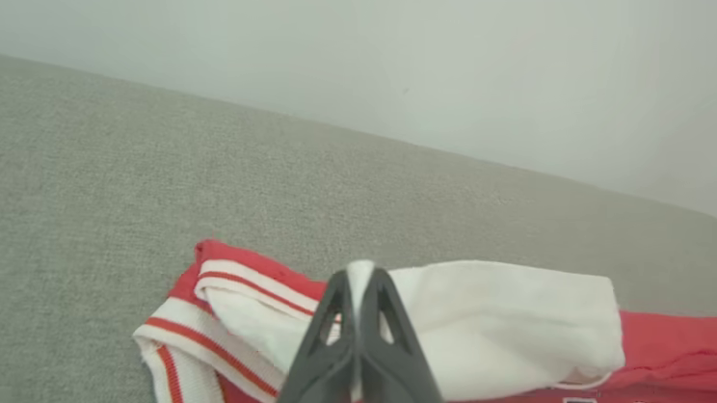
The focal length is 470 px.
Operator: What depth would a depth sensor at the camera report for the point at pixel [495, 323]? Don't use digits.
Robot: six inches
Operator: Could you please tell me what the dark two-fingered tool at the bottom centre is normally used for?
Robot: It is a gripper, normally used for grasping and moving objects.
Operator: Point [170, 47] — depth? Don't use digits.
Robot: nineteen inches
Operator: distance between point [483, 348] and point [298, 195]? Don't use digits.
Robot: seven inches
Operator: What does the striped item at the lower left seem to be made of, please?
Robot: It seems to be made of soft fabric.
Operator: Not the pixel distance, the real one: how far is the point at pixel [495, 323] from point [144, 282]? Don't use digits.
Robot: six inches
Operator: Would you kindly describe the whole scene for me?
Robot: Some red and white cloth, part of it striped, lies bunched up along the bottom of the view. Behind it is a plain grey surface, with a pale, smooth area above that. A dark two-fingered gripper reaches in from the bottom centre, with some of the white cloth between its fingers.
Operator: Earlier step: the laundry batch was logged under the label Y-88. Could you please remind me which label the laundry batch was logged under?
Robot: Label Y-88.
